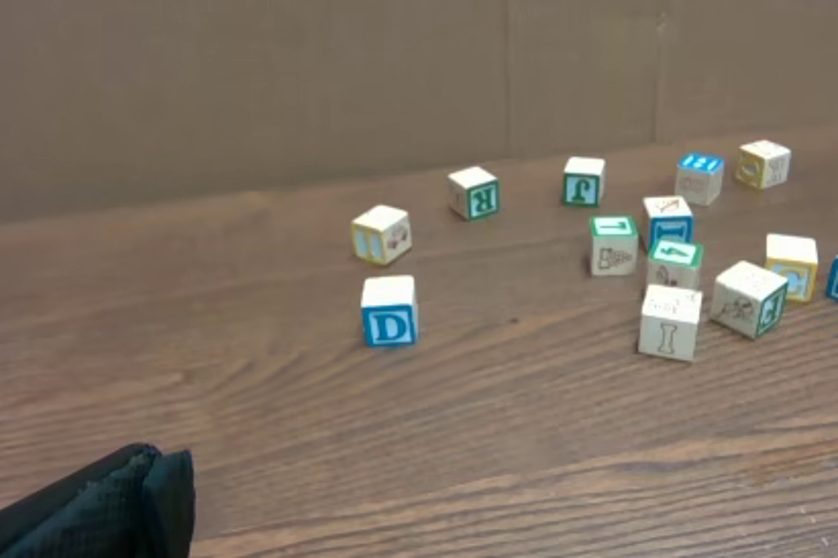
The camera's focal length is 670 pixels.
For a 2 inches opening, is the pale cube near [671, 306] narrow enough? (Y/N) Y
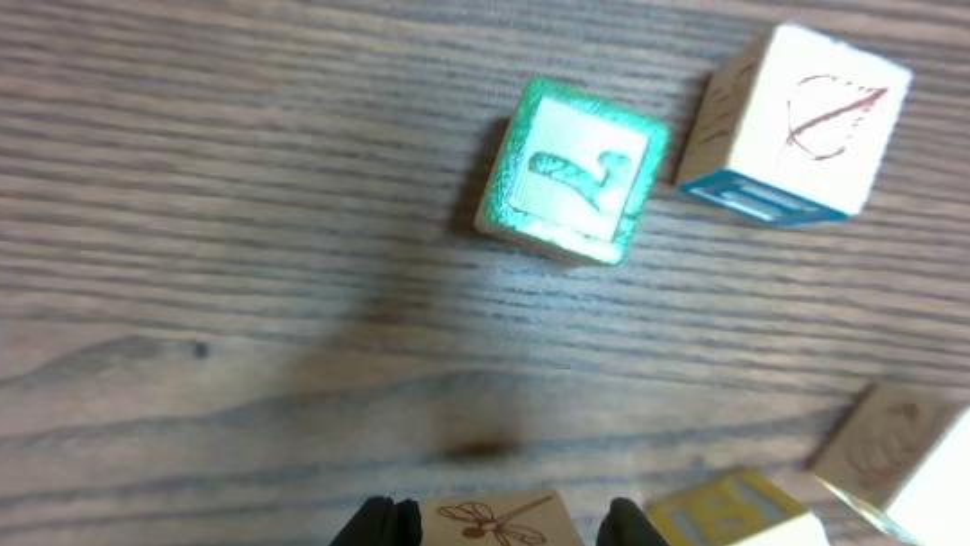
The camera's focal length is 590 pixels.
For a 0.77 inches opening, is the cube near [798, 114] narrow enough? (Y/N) N
